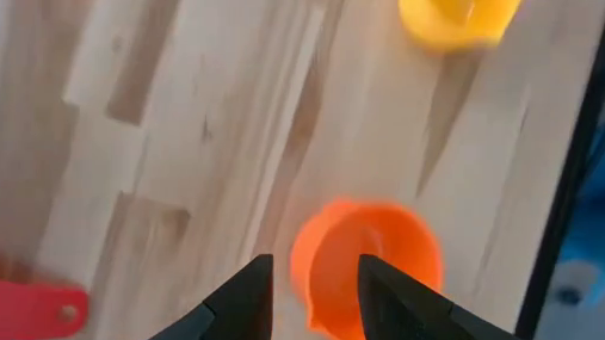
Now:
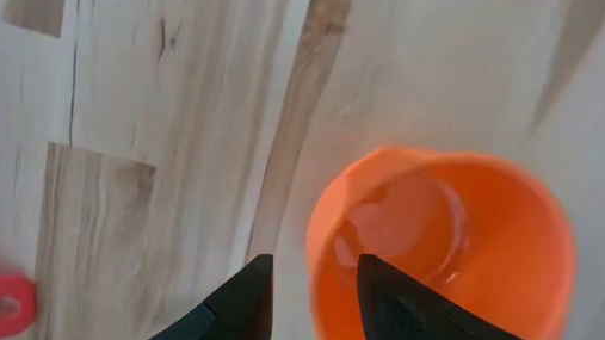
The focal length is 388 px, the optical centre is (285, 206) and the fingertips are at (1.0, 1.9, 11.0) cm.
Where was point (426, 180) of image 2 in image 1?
[363, 224]
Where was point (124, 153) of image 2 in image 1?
[171, 201]
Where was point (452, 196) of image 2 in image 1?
[378, 233]
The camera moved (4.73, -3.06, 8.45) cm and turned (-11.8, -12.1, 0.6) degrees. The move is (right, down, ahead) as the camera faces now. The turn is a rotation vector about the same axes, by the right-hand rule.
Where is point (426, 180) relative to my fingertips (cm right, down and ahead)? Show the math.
In image 1: (363, 224)
Lens distortion: small
Corrected for the turn = (363, 224) rotated by (11.8, 12.1, -0.6) degrees = (455, 140)
Disparity in y = 140 - 180 = -40 px
Pixels from centre = 140 - 206 = -66 px
Depth = (focal length * move down - pixels from centre * move ahead) / disparity = (388 * (-3.06) - (-66) * 8.45) / (-40) = (-1187.28 - (-557.7)) / (-40) = -629.58 / (-40) = 15.7 cm
Right of the camera = (x - centre x) * depth / focal length = (426 - 285) * 15.7 / 388 = 5.7 cm
Down from the camera = (y - centre y) * depth / focal length = (180 - 206) * 15.7 / 388 = -1.1 cm
From the fingertips = (right, down, depth) - fingertips = (5.7, -1.1, 15.7) - (1.0, 1.9, 11.0) = (4.7, -3.0, 4.7) cm
If I closed now, would that point be between the fingertips? no
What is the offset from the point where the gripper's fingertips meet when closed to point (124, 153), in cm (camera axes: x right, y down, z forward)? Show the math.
In image 1: (171, 201)
Lens distortion: small
Corrected for the turn = (171, 201) rotated by (11.8, 12.1, -0.6) degrees = (254, 122)
Disparity in x = 254 - 124 = 130 px
Pixels from centre = 254 - 285 = -31 px
Depth = (focal length * move right - pixels from centre * move ahead) / disparity = (388 * 4.73 - (-31) * 8.45) / 130 = (1835.24 - (-261.95)) / 130 = 2097.19 / 130 = 16.1 cm
Right of the camera = (x - centre x) * depth / focal length = (124 - 285) * 16.1 / 388 = -6.7 cm
Down from the camera = (y - centre y) * depth / focal length = (153 - 206) * 16.1 / 388 = -2.2 cm
From the fingertips = (right, down, depth) - fingertips = (-6.7, -2.2, 16.1) - (1.0, 1.9, 11.0) = (-7.7, -4.1, 5.1) cm
If I closed now, would that point be between the fingertips? no
